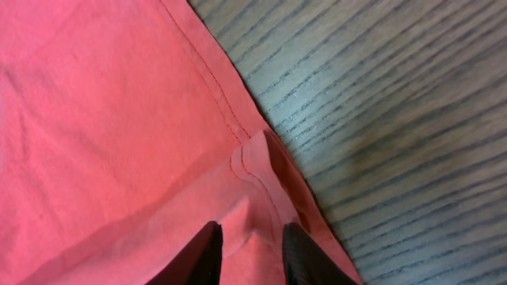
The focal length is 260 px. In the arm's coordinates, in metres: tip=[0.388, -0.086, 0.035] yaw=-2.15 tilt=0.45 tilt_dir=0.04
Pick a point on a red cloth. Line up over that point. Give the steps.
Red cloth: at (143, 153)
Where the gripper would land: (270, 206)
Error right in the picture ~ -0.083 m
Error up in the picture ~ 0.022 m
Picture right, in the arm's axes = (cos(yaw), sin(yaw)) = (cos(-2.15), sin(-2.15)) = (-0.547, -0.837)
Picture up, in the arm's axes = (-sin(yaw), cos(yaw)) = (0.837, -0.547)
Move = error right * picture right + error up * picture up = -0.083 * (-0.547, -0.837) + 0.022 * (0.837, -0.547) = (0.064, 0.057) m
Goal = tip + move = (0.388, -0.086) + (0.064, 0.057) = (0.452, -0.029) m
Length of the move = sqrt(0.064**2 + 0.057**2) = 0.086 m
Lined up to begin with (within 0.02 m)? 0.086 >= 0.02, so no
